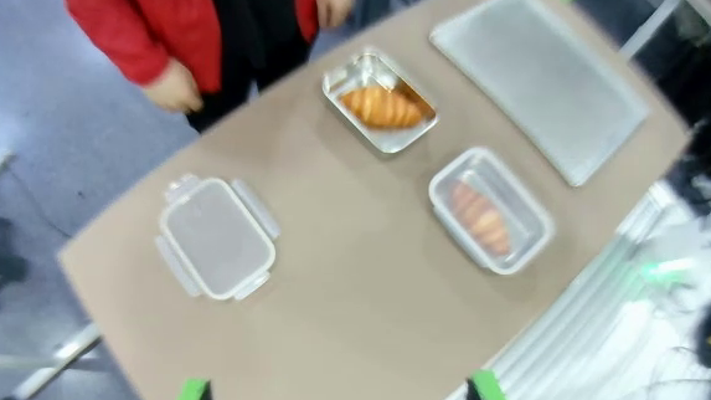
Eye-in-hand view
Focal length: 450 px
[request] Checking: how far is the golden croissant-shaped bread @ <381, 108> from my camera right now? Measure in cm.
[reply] Close to 71.5 centimetres.
